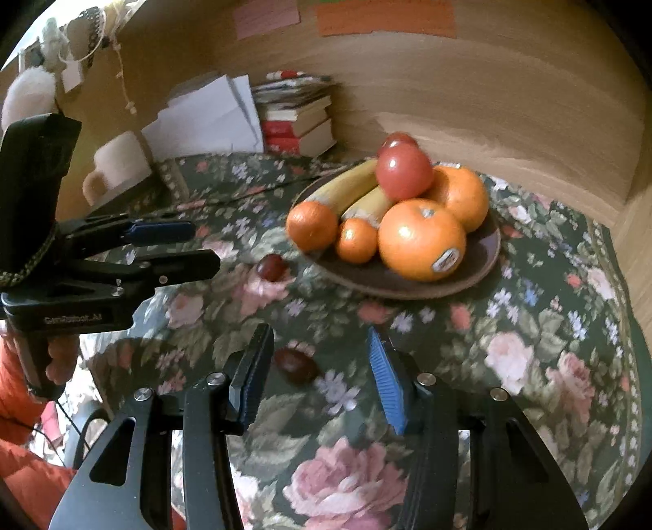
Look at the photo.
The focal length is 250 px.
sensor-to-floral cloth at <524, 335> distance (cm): 13.4
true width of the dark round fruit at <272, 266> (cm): 2.3
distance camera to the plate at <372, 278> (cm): 17.6
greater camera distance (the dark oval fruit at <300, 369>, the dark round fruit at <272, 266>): dark round fruit
